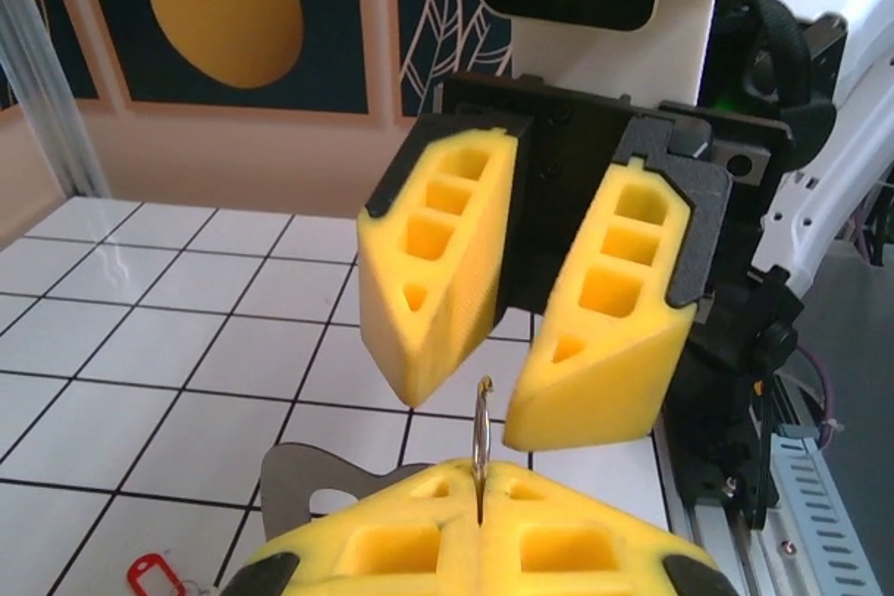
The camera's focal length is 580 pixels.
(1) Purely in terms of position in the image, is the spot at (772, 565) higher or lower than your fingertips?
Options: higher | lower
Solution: lower
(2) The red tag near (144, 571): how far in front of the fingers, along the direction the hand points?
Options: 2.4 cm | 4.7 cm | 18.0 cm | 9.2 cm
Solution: 18.0 cm
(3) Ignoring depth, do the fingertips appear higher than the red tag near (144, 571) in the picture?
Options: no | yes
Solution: yes
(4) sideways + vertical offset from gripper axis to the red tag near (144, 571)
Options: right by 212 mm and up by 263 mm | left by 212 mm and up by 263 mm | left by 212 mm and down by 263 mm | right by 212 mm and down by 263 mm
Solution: left by 212 mm and down by 263 mm
